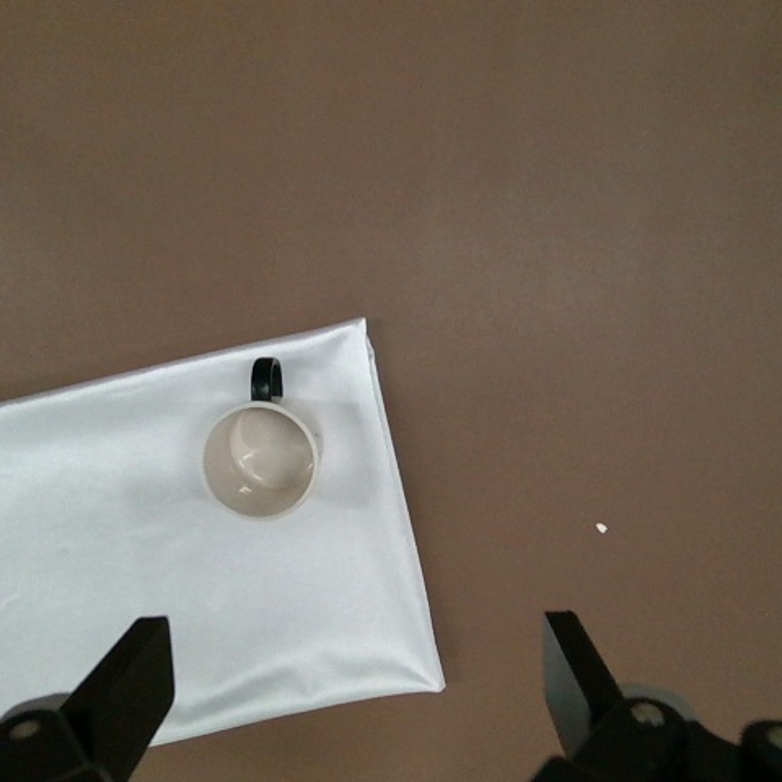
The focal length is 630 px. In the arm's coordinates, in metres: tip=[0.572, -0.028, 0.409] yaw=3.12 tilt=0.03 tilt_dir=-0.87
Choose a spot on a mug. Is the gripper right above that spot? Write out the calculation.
Mug: pixel (261, 456)
Going straight down, the gripper lands at: (395, 417)
Error right in the image ≈ -0.122 m
Error up in the image ≈ -0.034 m
Image right, in the arm's axes = (cos(yaw), sin(yaw)) = (cos(3.12), sin(3.12)) = (-1.000, 0.022)
Image up, in the arm's axes = (-sin(yaw), cos(yaw)) = (-0.022, -1.000)
Move = error right × image right + error up × image up = -0.122 × (-1.000, 0.022) + (-0.034) × (-0.022, -1.000) = (0.123, 0.031) m
New position = tip + move = (0.572, -0.028) + (0.123, 0.031) = (0.695, 0.003) m
Distance to move = √(0.123² + 0.031²) = 0.127 m
Lined up (within 0.02 m)? 0.127 ≥ 0.02, so no
